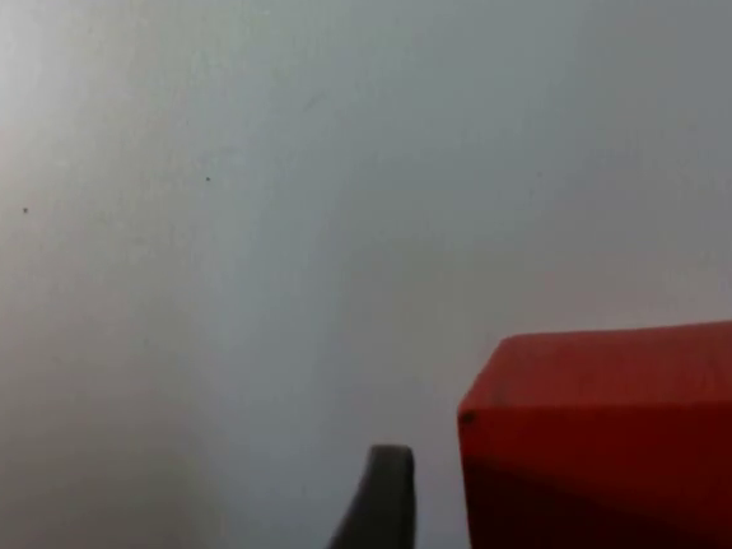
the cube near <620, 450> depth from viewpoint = 11.1 cm
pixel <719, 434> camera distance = 10.7 cm
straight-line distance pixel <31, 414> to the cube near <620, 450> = 15.6 cm
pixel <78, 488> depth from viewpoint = 20.1 cm
